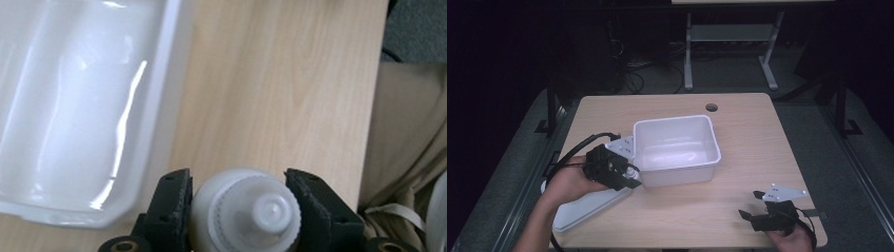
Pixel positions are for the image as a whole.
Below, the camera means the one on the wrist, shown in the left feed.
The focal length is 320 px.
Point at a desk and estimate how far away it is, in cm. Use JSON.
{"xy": [266, 86], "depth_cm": 30.7}
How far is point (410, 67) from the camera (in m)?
0.422
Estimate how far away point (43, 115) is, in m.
0.298
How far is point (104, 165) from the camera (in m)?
0.289
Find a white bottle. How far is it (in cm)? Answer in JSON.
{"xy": [244, 223], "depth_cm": 7.8}
